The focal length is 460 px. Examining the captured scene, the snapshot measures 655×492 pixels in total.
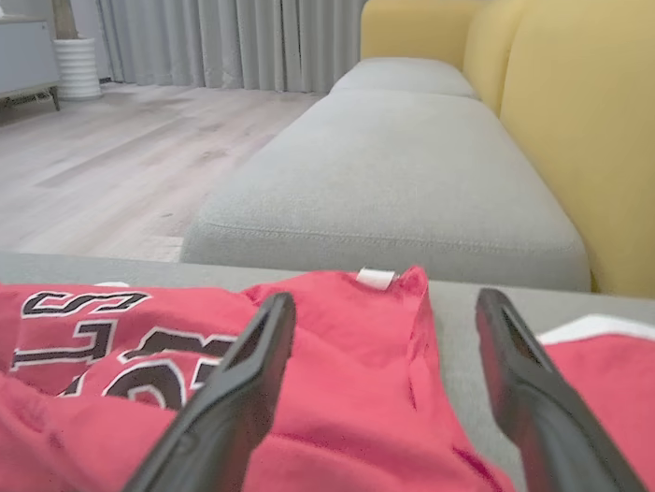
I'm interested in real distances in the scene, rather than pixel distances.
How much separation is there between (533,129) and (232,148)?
1.47 metres

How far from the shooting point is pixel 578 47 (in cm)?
79.9

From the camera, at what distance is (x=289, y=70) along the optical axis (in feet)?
11.63

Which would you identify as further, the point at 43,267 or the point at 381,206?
the point at 381,206

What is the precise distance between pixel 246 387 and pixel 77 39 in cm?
345.4

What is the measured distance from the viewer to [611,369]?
242 mm

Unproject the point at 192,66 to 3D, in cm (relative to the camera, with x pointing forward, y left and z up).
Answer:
(364.4, 99.7, 133.8)

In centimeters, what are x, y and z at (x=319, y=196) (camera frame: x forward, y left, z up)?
(64.9, 1.0, 6.8)

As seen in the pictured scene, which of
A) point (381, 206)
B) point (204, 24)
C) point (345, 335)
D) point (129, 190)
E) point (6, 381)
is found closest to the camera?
point (6, 381)

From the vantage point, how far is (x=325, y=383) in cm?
21.6

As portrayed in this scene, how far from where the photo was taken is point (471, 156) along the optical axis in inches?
32.25

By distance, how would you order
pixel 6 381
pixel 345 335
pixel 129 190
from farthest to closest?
pixel 129 190, pixel 345 335, pixel 6 381

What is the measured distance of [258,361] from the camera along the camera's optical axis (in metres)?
0.09

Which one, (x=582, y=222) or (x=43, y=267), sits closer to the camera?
(x=43, y=267)

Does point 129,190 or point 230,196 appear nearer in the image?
point 230,196

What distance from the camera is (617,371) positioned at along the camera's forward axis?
0.787 feet

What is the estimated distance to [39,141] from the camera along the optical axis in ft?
7.31

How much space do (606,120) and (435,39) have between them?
212.6cm

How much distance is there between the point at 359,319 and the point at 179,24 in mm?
3776

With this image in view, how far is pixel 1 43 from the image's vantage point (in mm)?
2391

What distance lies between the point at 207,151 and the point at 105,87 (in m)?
1.96

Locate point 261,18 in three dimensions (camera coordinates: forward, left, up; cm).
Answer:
(342.0, 46.3, 161.7)

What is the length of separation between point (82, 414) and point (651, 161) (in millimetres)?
608
